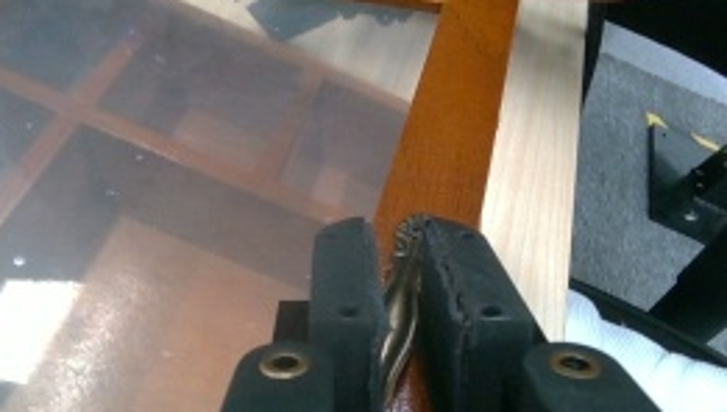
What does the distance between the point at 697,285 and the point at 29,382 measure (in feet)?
1.670

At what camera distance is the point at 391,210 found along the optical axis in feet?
0.507

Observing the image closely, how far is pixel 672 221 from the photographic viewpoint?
4.689ft

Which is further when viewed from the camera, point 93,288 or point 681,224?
point 681,224

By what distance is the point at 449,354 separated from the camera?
0.082 metres

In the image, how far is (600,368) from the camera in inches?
2.80

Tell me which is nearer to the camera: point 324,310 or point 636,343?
point 324,310

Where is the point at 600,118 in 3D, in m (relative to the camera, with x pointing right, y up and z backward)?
(0.602, 0.222, -1.578)

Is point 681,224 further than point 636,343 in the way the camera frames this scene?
Yes

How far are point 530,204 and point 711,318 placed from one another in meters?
0.301

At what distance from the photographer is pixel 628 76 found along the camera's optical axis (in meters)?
1.721

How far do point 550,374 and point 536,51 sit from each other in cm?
34.8

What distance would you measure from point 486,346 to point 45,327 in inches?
4.42

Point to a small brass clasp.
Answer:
(394, 315)

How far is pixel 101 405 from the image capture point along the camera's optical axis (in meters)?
0.124

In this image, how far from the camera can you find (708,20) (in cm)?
145.4

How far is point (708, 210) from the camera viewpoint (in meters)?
1.465

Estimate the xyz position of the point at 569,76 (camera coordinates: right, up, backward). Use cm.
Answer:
(12.7, 8.0, -38.4)
